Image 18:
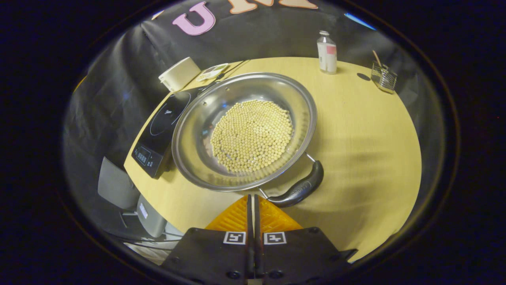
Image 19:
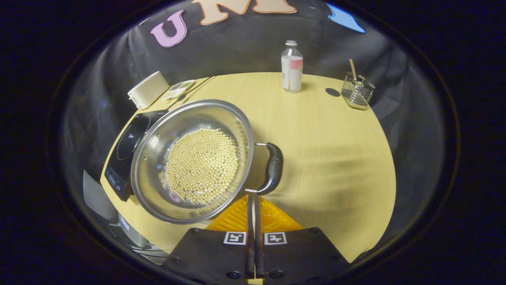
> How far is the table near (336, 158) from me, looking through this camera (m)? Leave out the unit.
0.220
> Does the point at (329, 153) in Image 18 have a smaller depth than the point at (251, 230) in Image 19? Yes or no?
No
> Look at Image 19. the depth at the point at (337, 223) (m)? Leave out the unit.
0.146
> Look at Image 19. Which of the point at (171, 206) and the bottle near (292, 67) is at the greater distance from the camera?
bottle near (292, 67)
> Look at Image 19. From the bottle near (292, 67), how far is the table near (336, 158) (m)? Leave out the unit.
0.286
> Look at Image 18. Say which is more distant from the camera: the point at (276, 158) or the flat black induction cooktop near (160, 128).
flat black induction cooktop near (160, 128)
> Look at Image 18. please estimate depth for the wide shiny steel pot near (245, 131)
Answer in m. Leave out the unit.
0.258
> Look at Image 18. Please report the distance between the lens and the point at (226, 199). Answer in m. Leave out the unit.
0.208
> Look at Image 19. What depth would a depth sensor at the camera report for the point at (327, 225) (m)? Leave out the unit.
0.150
